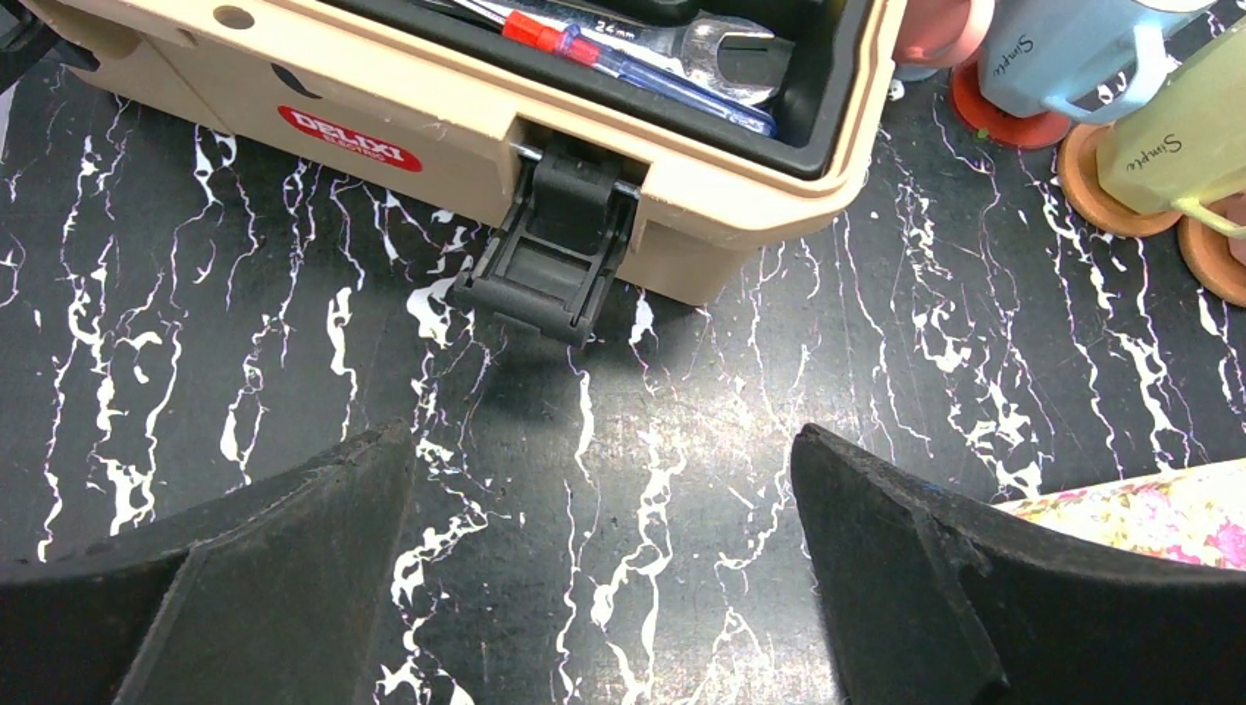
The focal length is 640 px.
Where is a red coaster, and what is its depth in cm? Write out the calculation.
Location: (1027, 132)
Opposite edges: (950, 81), (1052, 143)
Apparent size = sqrt((1052 - 950)^2 + (143 - 81)^2) = 119 px
True size ≈ 8.0 cm
Distance from the camera = focal length * true size / apparent size = 640 * 8.0 / 119 = 43.0 cm
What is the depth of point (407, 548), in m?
0.344
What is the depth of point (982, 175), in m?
0.422
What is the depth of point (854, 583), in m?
0.112
